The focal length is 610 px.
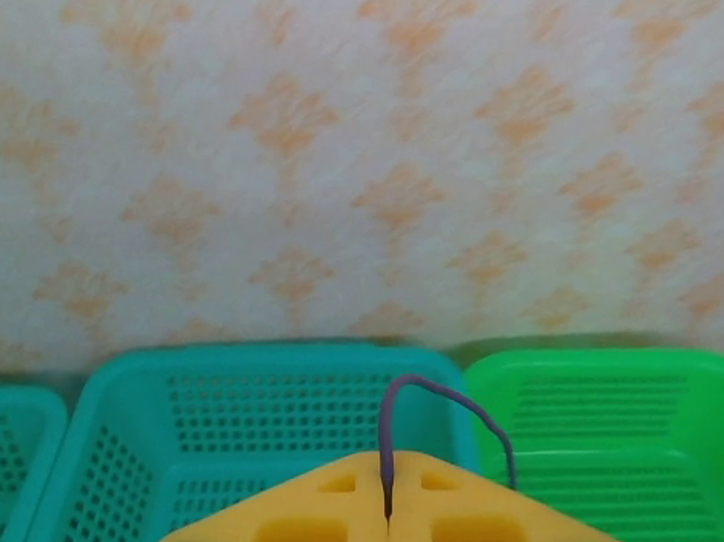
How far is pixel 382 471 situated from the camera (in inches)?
3.24

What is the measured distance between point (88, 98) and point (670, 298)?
0.463 metres

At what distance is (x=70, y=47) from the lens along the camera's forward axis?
29.8 cm

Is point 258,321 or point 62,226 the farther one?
point 258,321

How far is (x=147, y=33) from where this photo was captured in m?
0.298

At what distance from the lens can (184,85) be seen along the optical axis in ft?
1.051

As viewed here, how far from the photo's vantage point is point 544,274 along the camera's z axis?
0.465 meters

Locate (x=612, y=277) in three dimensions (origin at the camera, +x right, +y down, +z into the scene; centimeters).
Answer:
(20.0, 0.5, 47.8)

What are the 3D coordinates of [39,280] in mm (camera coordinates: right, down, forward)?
(-210, 6, 399)

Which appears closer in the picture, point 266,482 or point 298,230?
point 298,230

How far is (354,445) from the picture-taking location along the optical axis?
1.592 feet

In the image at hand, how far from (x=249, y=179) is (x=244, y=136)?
0.030 metres

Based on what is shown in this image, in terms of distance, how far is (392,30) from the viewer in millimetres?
314

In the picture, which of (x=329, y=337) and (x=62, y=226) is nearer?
(x=62, y=226)

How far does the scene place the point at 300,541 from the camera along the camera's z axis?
74mm

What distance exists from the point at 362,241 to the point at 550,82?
0.515 ft

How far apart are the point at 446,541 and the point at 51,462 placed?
1.246ft
